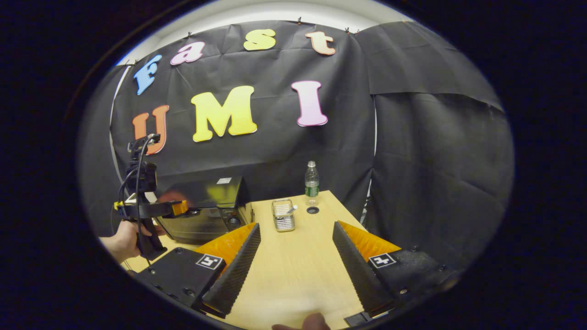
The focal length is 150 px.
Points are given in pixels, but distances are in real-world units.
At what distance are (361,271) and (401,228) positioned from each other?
905 mm

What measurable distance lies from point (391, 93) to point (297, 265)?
3.276 feet

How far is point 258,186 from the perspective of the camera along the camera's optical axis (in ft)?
2.574

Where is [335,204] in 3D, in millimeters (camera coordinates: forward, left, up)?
(622, -182, -183)

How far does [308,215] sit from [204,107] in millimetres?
793

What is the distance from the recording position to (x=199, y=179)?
69.8 centimetres

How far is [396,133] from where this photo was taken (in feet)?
2.108

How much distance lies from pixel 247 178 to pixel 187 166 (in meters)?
0.365

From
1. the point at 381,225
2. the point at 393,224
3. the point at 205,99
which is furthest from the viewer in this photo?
the point at 381,225

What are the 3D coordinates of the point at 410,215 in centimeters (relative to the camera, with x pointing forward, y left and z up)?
(59.0, -65.4, -29.7)

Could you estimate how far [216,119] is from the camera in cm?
64.2

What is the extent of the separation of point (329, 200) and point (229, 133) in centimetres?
62.1

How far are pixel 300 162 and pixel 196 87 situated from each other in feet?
2.506

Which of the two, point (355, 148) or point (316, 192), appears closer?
point (316, 192)

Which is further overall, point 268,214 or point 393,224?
point 393,224

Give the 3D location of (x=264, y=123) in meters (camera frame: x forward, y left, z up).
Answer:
(0.697, 0.149, 0.256)

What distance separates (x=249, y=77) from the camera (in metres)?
0.607

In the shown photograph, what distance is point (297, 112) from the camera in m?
0.707

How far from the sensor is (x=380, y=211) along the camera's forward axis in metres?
0.825

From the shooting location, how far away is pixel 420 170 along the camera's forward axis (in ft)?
1.754

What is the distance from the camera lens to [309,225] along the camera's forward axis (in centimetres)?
51.0

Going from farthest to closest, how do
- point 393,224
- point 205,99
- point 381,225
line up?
point 381,225, point 393,224, point 205,99

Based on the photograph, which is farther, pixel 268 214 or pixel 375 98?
pixel 375 98
